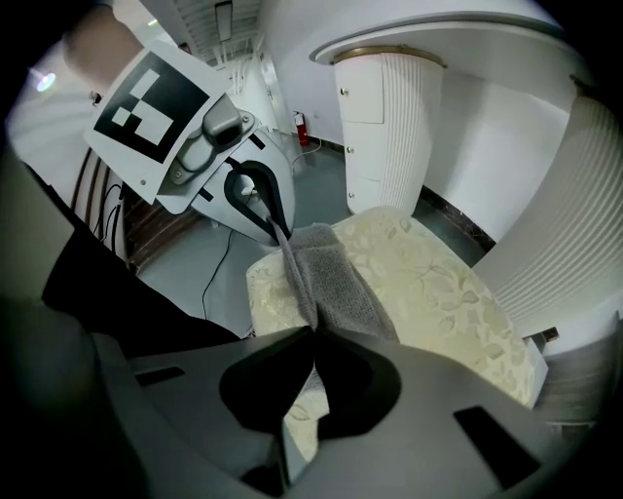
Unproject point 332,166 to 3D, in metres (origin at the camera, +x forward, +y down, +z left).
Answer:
(1.309, -0.830, -0.184)

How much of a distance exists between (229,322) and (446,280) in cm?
80.4

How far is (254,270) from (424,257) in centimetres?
20.6

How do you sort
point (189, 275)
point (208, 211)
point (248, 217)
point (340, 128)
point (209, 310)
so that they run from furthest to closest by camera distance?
point (340, 128) → point (189, 275) → point (209, 310) → point (248, 217) → point (208, 211)

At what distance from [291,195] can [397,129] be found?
522 mm

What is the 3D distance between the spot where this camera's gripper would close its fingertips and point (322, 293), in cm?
2.8

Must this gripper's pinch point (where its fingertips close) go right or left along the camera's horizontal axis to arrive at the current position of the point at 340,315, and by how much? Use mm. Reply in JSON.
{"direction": "right", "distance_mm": 29}

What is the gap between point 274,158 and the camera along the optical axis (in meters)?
0.124

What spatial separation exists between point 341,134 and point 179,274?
1.901 m

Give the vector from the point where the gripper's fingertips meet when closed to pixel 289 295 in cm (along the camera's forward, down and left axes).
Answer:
(4.2, -0.7, 1.8)

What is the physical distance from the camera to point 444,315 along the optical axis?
0.103 meters

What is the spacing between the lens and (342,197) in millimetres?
988

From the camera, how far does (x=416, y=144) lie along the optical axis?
0.404 metres

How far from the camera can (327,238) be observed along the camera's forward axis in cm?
15.4

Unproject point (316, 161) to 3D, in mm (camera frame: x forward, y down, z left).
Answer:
(1439, -971, -35)

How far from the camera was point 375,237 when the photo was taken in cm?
17.3

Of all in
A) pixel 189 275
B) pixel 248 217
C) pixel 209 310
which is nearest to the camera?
pixel 248 217

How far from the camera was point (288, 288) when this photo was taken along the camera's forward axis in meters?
0.153

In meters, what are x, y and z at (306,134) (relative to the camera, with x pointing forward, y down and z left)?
(1.769, -1.656, 0.106)

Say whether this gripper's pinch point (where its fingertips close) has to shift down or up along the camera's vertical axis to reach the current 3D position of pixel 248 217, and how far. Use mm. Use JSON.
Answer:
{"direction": "up", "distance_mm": 86}

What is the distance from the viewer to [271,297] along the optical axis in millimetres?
152

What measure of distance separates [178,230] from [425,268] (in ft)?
5.520

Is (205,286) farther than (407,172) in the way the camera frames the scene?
Yes

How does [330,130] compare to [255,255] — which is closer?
[255,255]

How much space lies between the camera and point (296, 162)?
59.71 inches

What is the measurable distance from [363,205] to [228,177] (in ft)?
2.328

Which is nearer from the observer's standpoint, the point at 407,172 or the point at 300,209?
the point at 407,172
